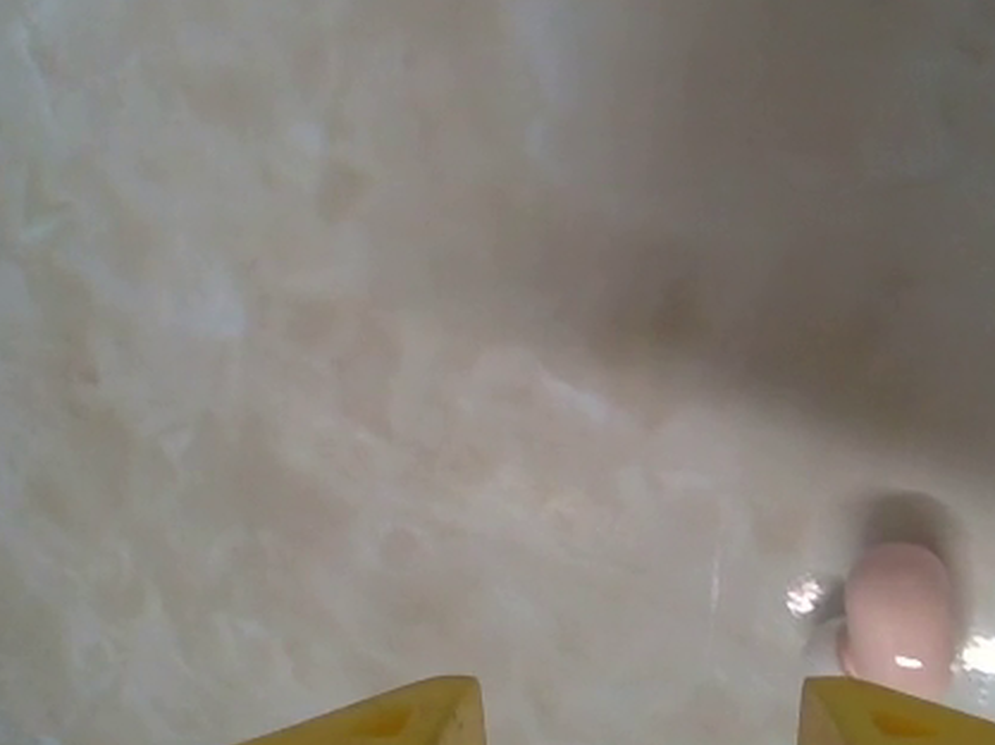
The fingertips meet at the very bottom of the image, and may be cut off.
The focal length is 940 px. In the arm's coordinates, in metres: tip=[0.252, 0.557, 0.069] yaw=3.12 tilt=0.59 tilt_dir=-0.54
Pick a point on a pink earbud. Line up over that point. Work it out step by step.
Pink earbud: at (903, 610)
Going straight down, the gripper lands at: (825, 546)
Gap right in the image ≈ 0.013 m
Gap up in the image ≈ -0.006 m
Image right, in the arm's axes = (cos(yaw), sin(yaw)) = (cos(3.12), sin(3.12)) = (-1.000, 0.022)
Image up, in the arm's axes = (-sin(yaw), cos(yaw)) = (-0.022, -1.000)
Move = gap right × image right + gap up × image up = 0.013 × (-1.000, 0.022) + (-0.006) × (-0.022, -1.000) = (-0.013, 0.006) m
New position = tip + move = (0.252, 0.557) + (-0.013, 0.006) = (0.239, 0.563) m
Distance to move = √((-0.013)² + 0.006²) = 0.014 m
Lined up before the move (within 0.02 m)? 0.014 < 0.02, so yes
